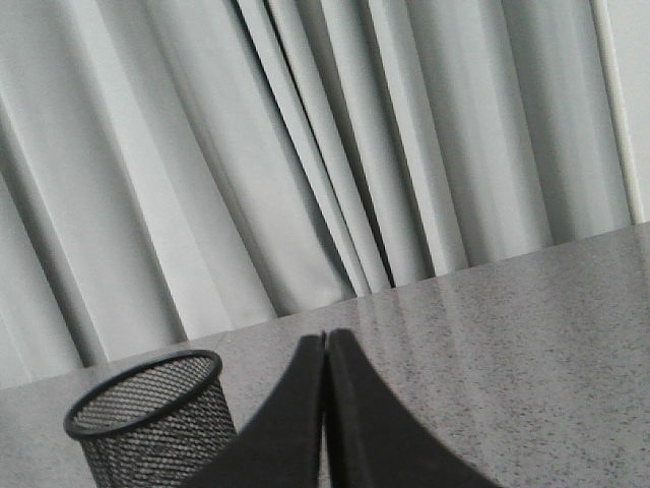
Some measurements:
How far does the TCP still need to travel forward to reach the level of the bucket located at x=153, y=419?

~11 cm

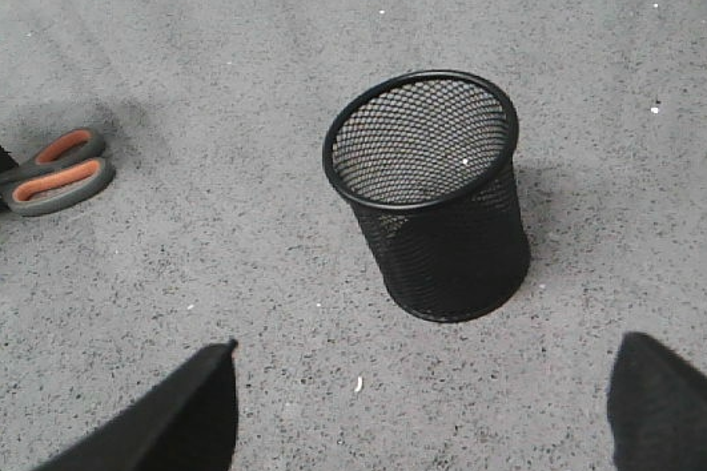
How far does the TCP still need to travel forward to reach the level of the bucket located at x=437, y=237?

~16 cm

